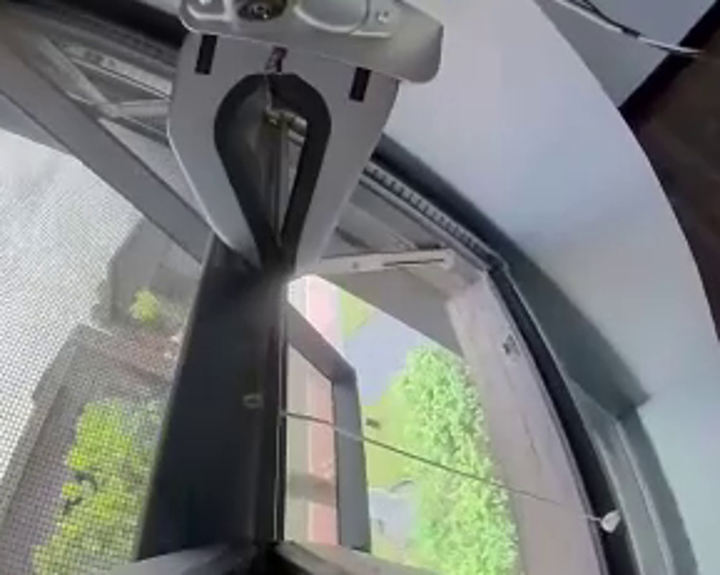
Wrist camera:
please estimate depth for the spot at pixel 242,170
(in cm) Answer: 15.8 cm
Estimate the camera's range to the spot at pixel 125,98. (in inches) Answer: 14.5 in
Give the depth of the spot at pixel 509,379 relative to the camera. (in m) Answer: 0.522 m
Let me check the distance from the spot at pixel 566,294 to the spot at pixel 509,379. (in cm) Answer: 27.8 cm
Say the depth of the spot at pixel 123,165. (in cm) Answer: 40.5 cm
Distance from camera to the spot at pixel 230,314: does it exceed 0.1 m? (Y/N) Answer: Y
